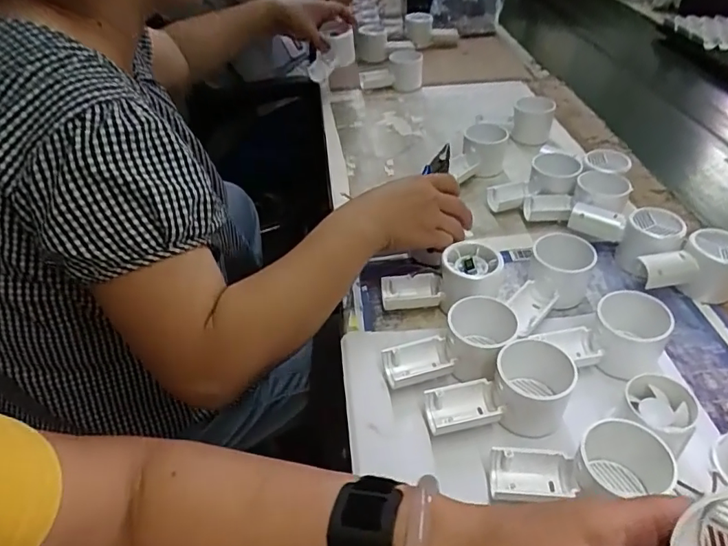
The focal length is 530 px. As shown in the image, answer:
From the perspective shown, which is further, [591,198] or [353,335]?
[591,198]

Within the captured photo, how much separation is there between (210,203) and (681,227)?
1.505ft

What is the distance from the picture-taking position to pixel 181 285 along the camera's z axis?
40.4 centimetres

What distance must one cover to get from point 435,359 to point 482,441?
0.259 feet

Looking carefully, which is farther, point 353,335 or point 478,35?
point 478,35

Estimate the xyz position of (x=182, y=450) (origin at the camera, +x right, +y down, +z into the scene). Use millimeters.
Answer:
(-111, 109, 330)

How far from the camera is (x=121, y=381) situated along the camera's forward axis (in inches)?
21.98

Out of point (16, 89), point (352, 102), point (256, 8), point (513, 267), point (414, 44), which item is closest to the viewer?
point (16, 89)

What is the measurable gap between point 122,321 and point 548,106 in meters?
0.64

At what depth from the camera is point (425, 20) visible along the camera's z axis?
3.603ft

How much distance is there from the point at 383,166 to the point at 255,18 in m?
0.31

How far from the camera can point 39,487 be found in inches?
9.88

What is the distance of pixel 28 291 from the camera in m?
0.46

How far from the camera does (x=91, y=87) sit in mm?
396

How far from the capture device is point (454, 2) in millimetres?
1156

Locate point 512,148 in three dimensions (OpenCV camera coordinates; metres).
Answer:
(0.219, -0.183, 0.763)

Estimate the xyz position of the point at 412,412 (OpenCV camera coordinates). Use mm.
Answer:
(40, 115, 432)

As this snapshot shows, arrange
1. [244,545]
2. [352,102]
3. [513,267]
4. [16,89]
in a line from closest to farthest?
[244,545] < [16,89] < [513,267] < [352,102]

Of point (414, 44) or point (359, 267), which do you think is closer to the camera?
point (359, 267)

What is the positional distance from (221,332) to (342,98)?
0.64 meters

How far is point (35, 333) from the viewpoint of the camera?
1.638ft

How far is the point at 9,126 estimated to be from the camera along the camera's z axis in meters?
0.39

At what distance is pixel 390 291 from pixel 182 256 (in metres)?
0.21
